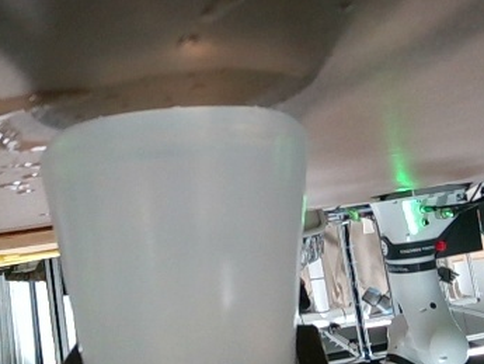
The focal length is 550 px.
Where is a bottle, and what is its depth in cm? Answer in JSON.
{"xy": [176, 259], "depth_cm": 11.8}
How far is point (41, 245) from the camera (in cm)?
55.6
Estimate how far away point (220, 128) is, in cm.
11.9
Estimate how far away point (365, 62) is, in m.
0.132
